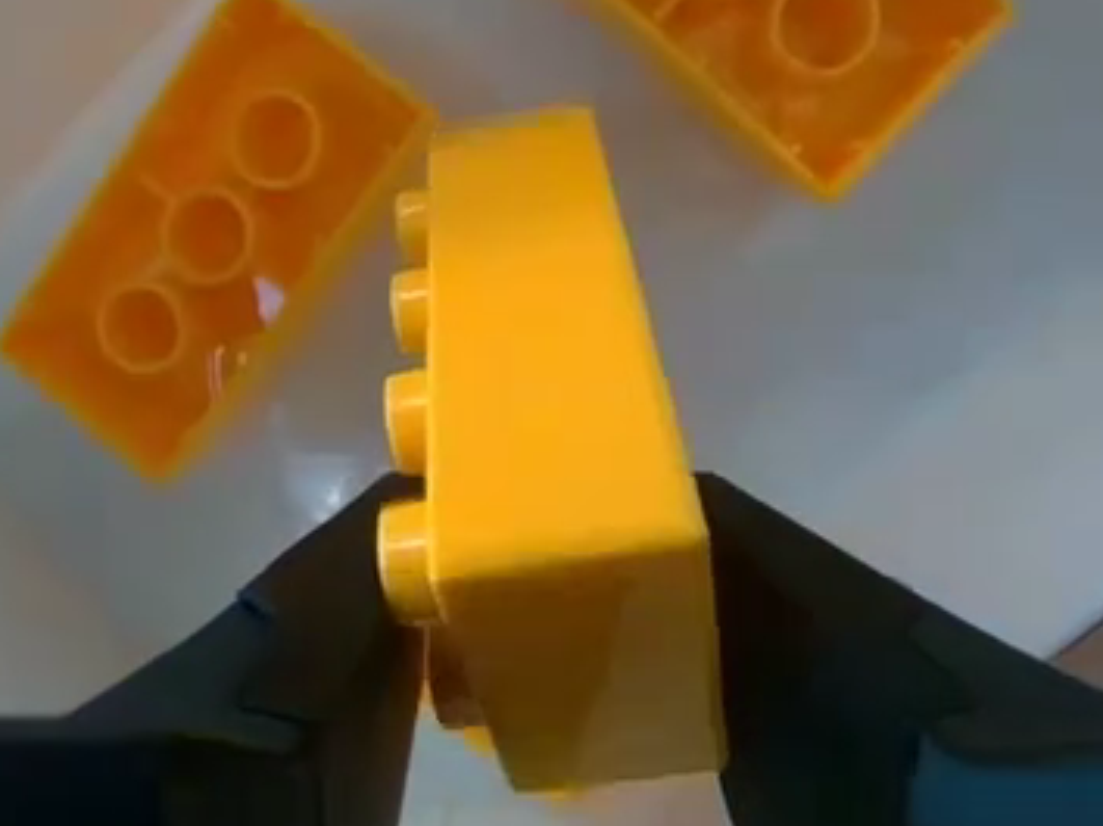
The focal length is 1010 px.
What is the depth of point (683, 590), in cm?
7.7
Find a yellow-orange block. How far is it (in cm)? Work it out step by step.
Location: (197, 260)
Edges: (87, 423), (343, 43)
Size in the image = √((343 - 87)² + (423 - 43)²) = 458 px
True size ≈ 6.7 cm
Distance from the camera = focal length × true size / size in the image = 1010 × 6.7 / 458 = 14.8 cm
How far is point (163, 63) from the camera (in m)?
0.16
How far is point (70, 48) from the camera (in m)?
0.16
